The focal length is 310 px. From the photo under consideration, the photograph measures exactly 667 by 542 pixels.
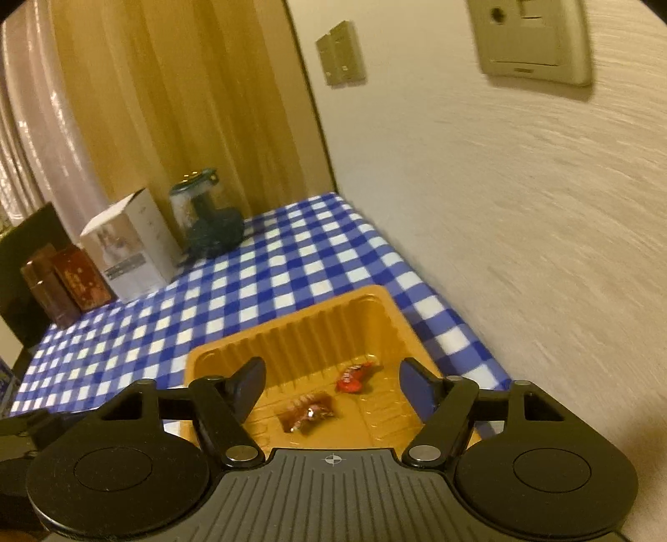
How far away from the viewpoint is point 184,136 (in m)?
0.56

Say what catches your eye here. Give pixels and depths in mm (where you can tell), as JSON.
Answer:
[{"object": "golden plastic tray", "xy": [234, 346], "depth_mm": 302}, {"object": "dark red wrapped snack", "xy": [309, 412], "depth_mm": 278}, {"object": "brighter red wrapped candy", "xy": [354, 377], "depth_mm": 292}, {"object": "green-lidded glass jar", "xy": [204, 217]}, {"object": "white carton", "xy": [129, 246], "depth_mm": 509}]

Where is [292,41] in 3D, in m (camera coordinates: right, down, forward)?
(-0.082, -0.520, 0.502)

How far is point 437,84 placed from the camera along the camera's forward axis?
0.21 m

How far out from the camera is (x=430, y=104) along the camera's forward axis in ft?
0.76

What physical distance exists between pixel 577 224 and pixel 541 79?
86mm

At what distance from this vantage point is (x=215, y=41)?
1.502ft

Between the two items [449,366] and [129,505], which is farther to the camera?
[449,366]

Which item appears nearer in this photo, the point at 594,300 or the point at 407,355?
the point at 594,300

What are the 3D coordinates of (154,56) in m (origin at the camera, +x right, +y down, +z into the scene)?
(-0.366, -0.481, 0.433)

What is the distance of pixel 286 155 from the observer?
0.65 m

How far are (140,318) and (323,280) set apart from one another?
1.185ft

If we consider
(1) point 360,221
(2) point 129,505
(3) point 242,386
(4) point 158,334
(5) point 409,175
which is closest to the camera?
(2) point 129,505

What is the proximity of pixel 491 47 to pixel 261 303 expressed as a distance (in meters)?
0.41

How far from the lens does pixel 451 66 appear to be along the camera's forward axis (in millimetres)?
179

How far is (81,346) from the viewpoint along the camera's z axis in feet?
1.62

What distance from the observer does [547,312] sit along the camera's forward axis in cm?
18.7

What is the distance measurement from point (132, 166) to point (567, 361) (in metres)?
0.78
